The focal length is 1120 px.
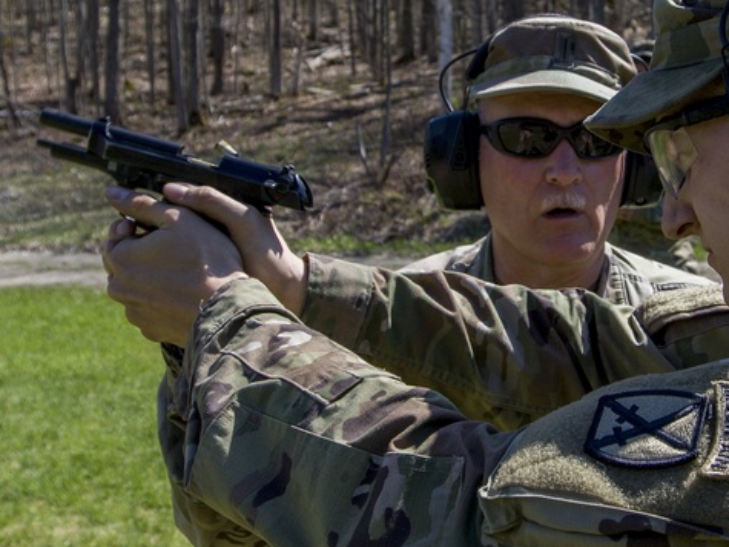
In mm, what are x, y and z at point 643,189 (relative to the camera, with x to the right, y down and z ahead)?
(748, -224, 2952)

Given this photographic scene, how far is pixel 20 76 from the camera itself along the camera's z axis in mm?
39385

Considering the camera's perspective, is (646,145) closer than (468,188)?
Yes

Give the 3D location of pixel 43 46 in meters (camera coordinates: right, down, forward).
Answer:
(-10.86, -7.70, 38.85)

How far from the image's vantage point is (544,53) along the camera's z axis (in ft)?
9.10

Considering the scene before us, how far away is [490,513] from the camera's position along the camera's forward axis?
3.66 feet

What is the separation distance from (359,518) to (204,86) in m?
29.9

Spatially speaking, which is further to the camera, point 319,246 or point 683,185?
point 319,246

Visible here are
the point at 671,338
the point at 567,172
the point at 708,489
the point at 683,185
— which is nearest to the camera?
the point at 708,489

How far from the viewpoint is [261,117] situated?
25858mm

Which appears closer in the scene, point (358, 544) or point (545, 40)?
point (358, 544)

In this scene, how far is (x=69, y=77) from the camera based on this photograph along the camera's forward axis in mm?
30386

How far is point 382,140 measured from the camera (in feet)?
56.3

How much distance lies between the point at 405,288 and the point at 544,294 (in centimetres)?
27

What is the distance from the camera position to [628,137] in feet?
5.13

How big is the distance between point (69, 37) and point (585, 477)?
1779 inches

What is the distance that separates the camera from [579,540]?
1.07m

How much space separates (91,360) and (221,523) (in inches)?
318

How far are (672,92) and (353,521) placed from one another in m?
0.66

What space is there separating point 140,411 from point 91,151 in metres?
6.34

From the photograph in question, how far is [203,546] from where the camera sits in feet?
6.27

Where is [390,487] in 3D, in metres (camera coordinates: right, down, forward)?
(0.03, 0.23, 1.20)

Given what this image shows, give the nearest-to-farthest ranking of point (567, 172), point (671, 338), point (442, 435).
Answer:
1. point (442, 435)
2. point (671, 338)
3. point (567, 172)
